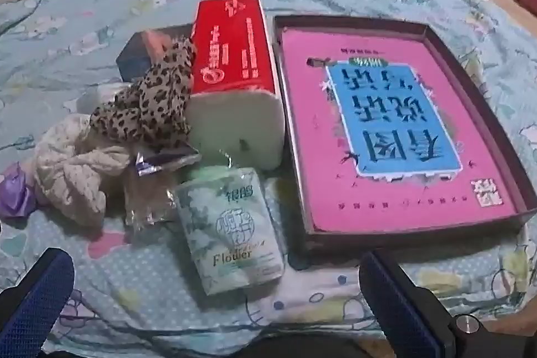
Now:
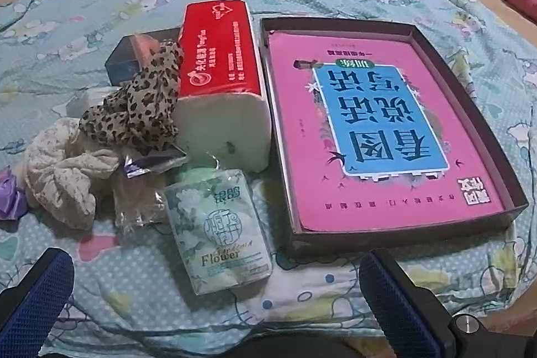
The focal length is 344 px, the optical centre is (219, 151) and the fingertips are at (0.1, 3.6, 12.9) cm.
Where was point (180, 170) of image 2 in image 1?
[192, 168]
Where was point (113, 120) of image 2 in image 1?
[124, 117]
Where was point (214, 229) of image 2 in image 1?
[227, 228]
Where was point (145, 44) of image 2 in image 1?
[157, 40]
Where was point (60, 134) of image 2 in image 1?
[71, 130]
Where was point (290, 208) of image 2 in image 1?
[303, 208]
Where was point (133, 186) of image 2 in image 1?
[144, 184]
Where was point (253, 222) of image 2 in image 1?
[266, 222]
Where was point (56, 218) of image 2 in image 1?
[65, 215]
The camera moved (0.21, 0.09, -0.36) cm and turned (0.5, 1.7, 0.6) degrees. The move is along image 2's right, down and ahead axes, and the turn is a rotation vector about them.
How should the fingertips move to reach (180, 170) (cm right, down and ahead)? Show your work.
In image 1: (192, 168)
Lens distortion: small
Without the rotation = (192, 168) rotated by (-0.5, -1.7, -0.6) degrees = (182, 171)
Shift in x = 182 - 180 = 2 px, too small to triangulate
Estimated depth ≈ 26.7 cm
Right of the camera = (x - centre x) × depth / focal length = (180 - 219) × 26.7 / 344 = -3.0 cm
Down from the camera = (y - centre y) × depth / focal length = (170 - 151) × 26.7 / 344 = 1.5 cm
From the fingertips = (right, down, depth) - fingertips = (-3.0, 1.5, 26.7) - (0.1, 3.6, 12.9) = (-3.1, -2.1, 13.8) cm
If I closed now, would that point be between the fingertips? no
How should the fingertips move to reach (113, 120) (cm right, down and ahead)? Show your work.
In image 1: (124, 117)
Lens distortion: small
Without the rotation = (124, 117) rotated by (-0.5, -1.7, -0.6) degrees = (113, 121)
Shift in y = 121 - 120 = 1 px, too small to triangulate
Estimated depth ≈ 26.5 cm
Right of the camera ≈ -8.5 cm
Down from the camera ≈ -2.5 cm
From the fingertips = (right, down, depth) - fingertips = (-8.5, -2.5, 26.5) - (0.1, 3.6, 12.9) = (-8.6, -6.1, 13.6) cm
If I closed now, would that point be between the fingertips? no
